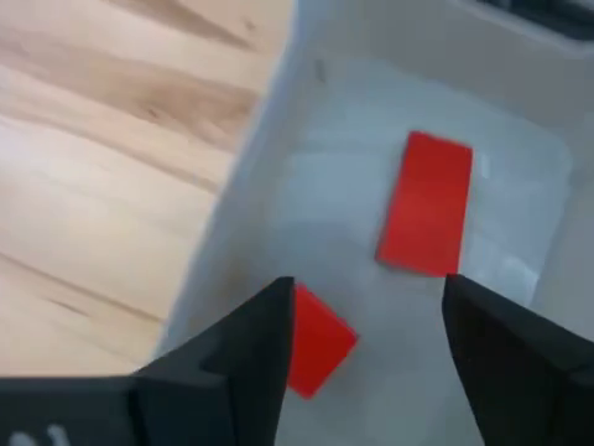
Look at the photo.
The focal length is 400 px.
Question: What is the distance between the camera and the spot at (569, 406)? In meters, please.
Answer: 0.05

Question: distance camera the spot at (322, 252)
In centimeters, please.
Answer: 17

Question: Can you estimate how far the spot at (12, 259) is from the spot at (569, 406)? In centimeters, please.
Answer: 21

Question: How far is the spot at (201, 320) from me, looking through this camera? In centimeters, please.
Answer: 17

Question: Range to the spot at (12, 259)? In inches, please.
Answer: 7

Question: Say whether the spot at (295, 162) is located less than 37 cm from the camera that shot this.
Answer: Yes.

